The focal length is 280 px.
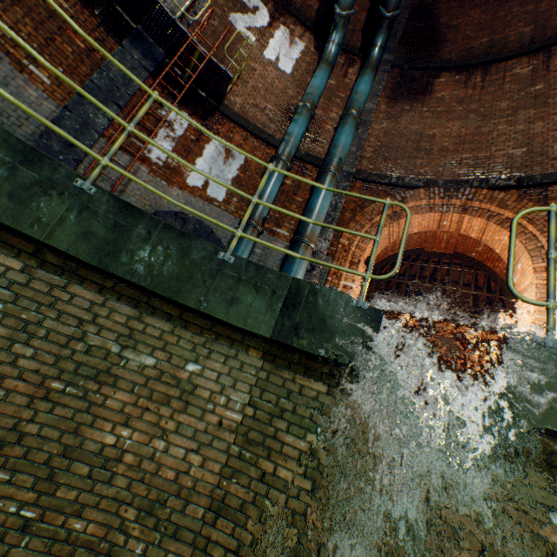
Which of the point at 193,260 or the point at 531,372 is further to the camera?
the point at 193,260

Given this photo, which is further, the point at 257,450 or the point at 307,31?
the point at 307,31

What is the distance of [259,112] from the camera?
7.85 m

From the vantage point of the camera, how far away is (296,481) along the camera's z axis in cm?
253

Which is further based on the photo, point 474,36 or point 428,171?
point 474,36

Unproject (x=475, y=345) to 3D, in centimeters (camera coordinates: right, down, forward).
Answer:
(537, 184, 759)

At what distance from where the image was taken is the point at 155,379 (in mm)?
2770

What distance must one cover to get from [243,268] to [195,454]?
6.03 feet

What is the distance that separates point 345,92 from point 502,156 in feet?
16.1

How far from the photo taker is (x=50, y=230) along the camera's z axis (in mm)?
2395

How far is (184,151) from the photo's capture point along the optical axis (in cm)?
668

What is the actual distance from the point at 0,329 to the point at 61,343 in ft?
1.50

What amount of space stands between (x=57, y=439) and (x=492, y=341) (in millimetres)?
9148

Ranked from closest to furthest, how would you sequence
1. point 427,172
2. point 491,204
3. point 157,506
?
point 157,506 → point 491,204 → point 427,172

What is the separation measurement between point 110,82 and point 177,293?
5656 mm

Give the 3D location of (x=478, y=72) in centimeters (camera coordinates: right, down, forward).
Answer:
(607, -625, 846)

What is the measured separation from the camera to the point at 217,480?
8.45ft

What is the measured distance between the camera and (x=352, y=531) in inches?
90.3

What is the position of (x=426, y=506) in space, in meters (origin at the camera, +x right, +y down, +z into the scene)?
(1.18, 1.82, 2.22)

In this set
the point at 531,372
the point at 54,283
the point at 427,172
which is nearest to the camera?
the point at 531,372

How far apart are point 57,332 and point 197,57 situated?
645cm

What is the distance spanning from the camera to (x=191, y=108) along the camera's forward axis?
22.7ft

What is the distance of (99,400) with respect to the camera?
2.60 meters
